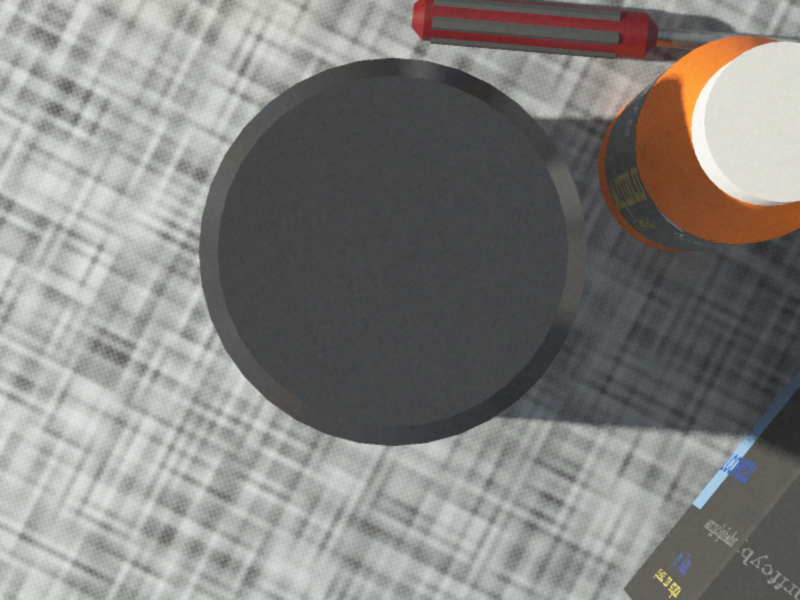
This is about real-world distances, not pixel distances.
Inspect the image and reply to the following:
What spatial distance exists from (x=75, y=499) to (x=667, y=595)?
15.1 centimetres

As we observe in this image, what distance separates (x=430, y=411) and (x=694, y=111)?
0.078m

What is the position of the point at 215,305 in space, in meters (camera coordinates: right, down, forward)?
(-0.035, 0.001, 0.312)

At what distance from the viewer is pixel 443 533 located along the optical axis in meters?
0.420

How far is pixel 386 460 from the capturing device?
42.0 centimetres

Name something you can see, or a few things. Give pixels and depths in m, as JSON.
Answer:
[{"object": "can", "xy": [392, 251], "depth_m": 0.310}]

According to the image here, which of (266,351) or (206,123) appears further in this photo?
(206,123)

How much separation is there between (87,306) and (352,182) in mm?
133

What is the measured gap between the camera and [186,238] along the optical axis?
420 mm

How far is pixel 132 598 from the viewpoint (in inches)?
16.55

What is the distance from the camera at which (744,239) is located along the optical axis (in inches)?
13.43

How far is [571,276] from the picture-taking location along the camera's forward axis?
31.1 centimetres

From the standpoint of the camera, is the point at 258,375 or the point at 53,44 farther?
the point at 53,44

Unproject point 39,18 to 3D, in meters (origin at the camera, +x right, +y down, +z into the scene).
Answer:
(-0.092, -0.072, 0.420)

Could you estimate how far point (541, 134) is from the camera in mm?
313

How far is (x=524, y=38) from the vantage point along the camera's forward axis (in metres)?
0.409
